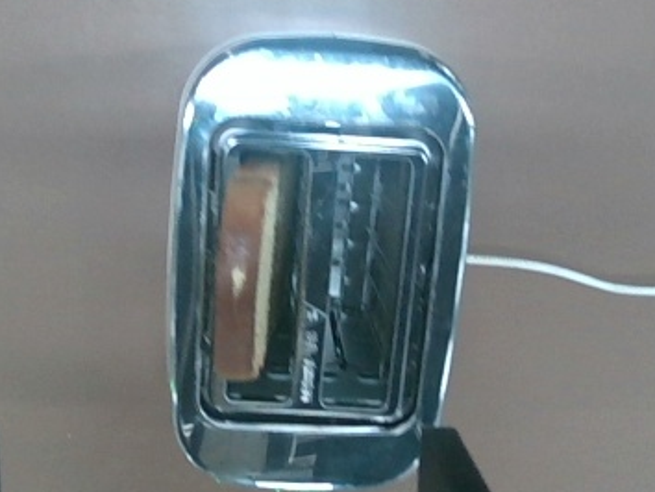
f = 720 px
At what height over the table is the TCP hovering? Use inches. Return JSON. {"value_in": 15.5}
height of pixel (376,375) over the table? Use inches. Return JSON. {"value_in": 6.6}
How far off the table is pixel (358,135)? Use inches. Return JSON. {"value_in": 7.2}
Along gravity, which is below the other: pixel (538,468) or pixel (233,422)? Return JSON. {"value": "pixel (538,468)"}
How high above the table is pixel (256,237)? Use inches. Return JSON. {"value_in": 8.7}
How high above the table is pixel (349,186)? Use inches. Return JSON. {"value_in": 7.0}
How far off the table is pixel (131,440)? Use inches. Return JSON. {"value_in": 0.0}
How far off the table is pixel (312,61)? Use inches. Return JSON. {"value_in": 7.2}
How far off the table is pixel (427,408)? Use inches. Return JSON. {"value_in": 7.1}
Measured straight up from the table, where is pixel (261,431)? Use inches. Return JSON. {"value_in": 7.2}
